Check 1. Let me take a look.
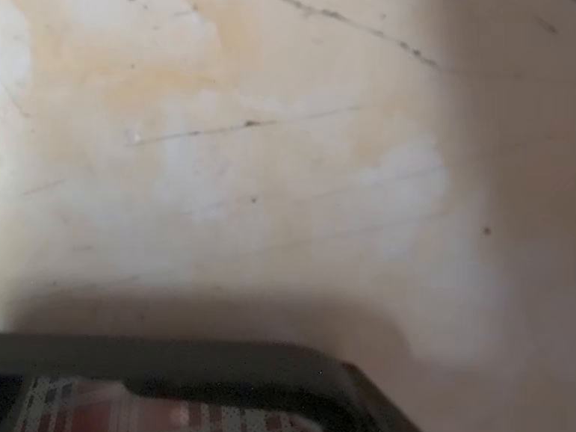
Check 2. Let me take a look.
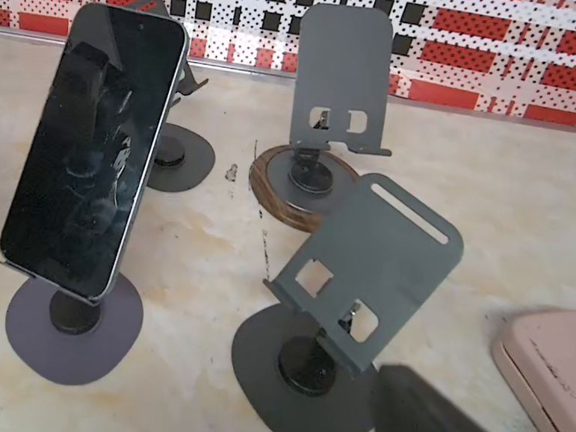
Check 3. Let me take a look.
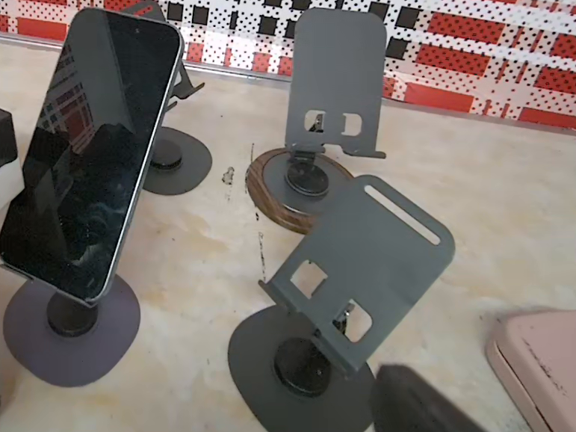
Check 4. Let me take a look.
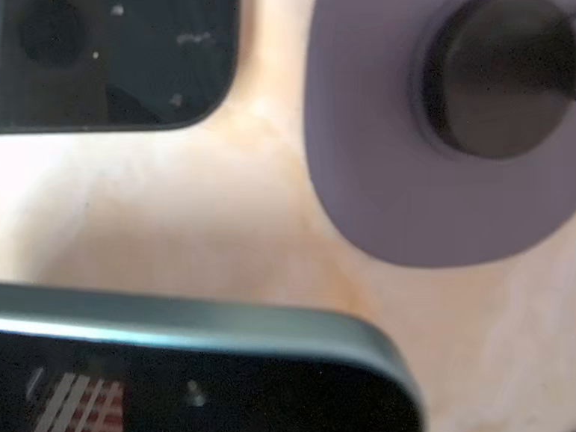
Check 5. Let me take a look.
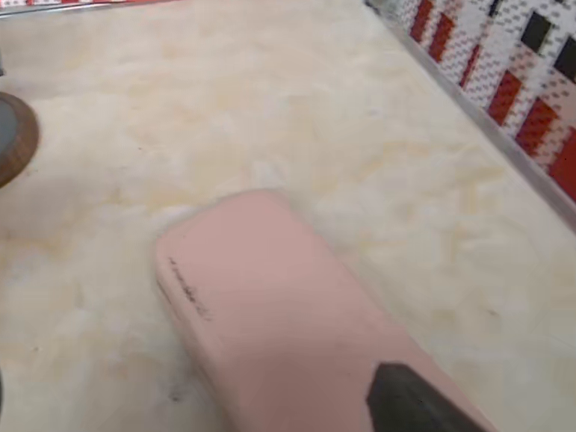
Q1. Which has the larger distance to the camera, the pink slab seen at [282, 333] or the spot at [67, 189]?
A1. spot at [67, 189]

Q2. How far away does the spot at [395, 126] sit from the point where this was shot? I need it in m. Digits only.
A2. 0.338

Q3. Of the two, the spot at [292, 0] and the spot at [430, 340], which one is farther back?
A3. spot at [292, 0]

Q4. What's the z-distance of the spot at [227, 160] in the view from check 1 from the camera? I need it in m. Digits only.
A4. 0.088

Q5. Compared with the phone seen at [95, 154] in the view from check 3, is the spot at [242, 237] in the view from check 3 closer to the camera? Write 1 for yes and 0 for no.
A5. 0

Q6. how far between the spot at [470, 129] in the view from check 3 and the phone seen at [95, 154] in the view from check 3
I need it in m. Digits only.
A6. 0.420

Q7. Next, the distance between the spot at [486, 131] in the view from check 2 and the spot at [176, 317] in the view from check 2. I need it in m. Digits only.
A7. 0.374

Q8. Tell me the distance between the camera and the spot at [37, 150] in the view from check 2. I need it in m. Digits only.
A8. 0.254

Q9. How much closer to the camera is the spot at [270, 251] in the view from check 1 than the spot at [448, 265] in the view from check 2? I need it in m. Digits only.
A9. 0.177

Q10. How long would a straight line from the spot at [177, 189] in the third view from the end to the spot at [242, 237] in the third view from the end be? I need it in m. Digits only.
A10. 0.065

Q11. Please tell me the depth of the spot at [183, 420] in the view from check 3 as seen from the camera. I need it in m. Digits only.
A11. 0.296

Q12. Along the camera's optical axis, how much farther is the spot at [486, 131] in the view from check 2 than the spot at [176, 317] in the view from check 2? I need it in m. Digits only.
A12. 0.233

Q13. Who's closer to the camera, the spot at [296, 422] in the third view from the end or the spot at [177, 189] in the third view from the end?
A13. spot at [296, 422] in the third view from the end

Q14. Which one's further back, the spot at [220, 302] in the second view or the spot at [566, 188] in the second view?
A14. spot at [566, 188] in the second view

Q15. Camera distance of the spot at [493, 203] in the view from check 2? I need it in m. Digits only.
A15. 0.489

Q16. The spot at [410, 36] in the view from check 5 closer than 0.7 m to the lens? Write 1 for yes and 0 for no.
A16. 1

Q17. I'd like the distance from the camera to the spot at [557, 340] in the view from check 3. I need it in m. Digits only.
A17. 0.367

